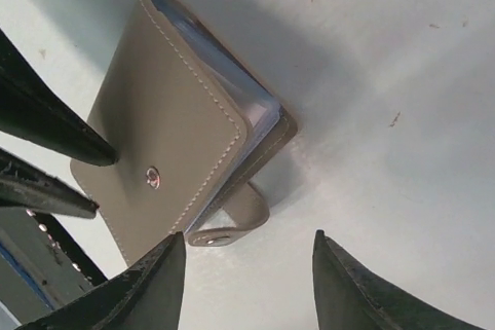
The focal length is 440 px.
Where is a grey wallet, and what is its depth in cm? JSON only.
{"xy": [192, 120], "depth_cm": 15.0}
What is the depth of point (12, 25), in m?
0.21
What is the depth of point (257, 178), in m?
0.20
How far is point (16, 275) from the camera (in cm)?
32.4
